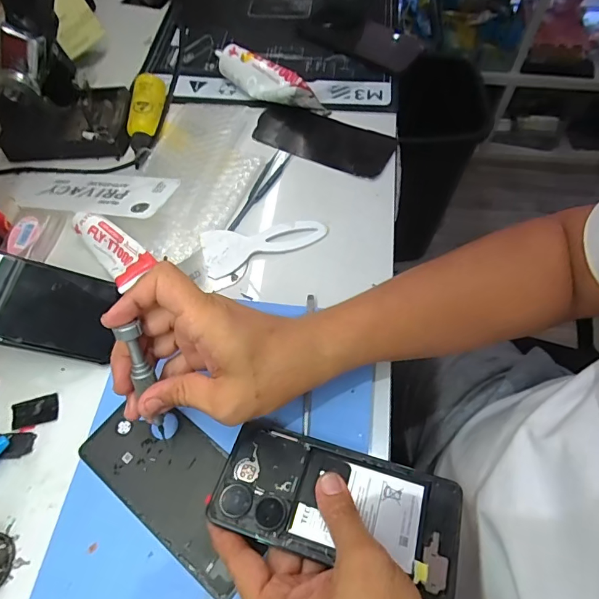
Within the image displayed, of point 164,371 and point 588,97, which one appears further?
point 588,97

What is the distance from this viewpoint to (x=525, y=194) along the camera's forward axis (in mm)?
1463

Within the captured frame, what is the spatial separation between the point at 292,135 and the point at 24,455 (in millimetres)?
427

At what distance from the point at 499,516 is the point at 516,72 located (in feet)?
4.803

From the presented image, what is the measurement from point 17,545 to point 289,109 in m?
0.510

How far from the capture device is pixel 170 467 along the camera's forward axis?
13.20 inches

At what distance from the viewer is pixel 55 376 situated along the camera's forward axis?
38.4cm

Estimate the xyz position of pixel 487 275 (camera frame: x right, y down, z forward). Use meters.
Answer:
(0.143, -0.019, 0.333)

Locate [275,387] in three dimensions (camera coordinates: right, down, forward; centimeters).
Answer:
(-1.5, 5.6, 28.1)

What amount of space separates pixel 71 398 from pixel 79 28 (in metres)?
0.497

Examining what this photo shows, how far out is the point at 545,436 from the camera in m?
0.313

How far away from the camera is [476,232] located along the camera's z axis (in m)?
1.496

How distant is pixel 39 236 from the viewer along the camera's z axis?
0.441 m

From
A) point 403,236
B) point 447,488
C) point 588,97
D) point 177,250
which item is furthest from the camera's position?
point 588,97

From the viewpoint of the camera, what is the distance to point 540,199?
1.464 m

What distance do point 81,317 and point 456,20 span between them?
153.2cm

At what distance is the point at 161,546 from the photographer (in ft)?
1.015

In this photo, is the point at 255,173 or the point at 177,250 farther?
the point at 255,173

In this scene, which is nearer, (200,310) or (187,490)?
(200,310)

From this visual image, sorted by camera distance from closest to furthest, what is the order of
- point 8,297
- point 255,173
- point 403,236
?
1. point 8,297
2. point 255,173
3. point 403,236

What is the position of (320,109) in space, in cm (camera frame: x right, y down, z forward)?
(2.6, -23.7, 54.5)

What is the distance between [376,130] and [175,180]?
247 millimetres

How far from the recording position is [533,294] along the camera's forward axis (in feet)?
1.104
